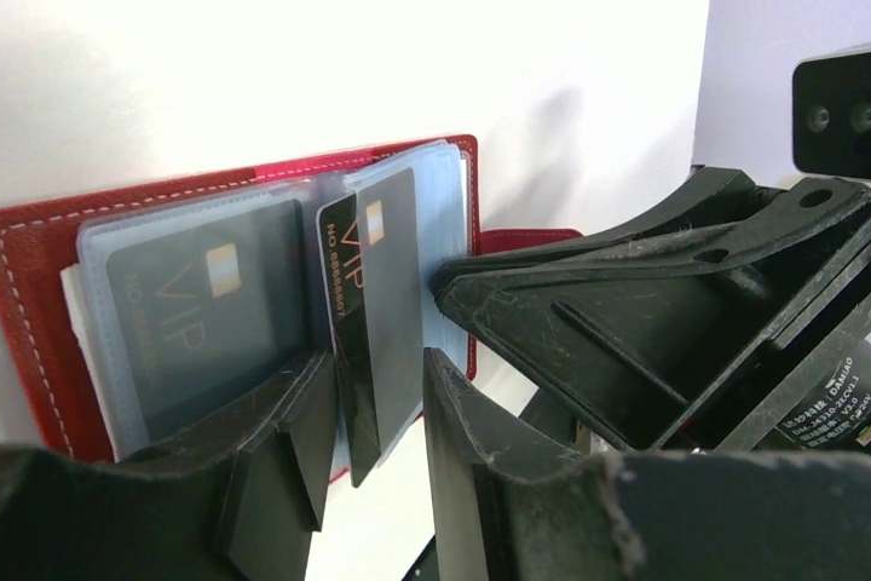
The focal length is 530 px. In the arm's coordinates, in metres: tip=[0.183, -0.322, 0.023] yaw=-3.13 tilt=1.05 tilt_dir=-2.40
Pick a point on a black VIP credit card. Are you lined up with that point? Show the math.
Black VIP credit card: at (357, 327)
Going straight down, the gripper lands at: (363, 350)
Offset right in the image ≈ -0.003 m
Offset up in the image ≈ 0.008 m
Image right, in the arm's axes = (cos(yaw), sin(yaw)) = (cos(-3.13), sin(-3.13)) = (-1.000, -0.012)
Image up, in the arm's axes = (-sin(yaw), cos(yaw)) = (0.012, -1.000)
Move = offset right · image right + offset up · image up = -0.003 · (-1.000, -0.012) + 0.008 · (0.012, -1.000) = (0.003, -0.008) m
Goal = tip + move = (0.183, -0.322) + (0.003, -0.008) = (0.186, -0.330) m
Length of the move = √(0.003² + (-0.008)²) = 0.009 m
Lined up (within 0.02 m)? 0.009 < 0.02, so yes
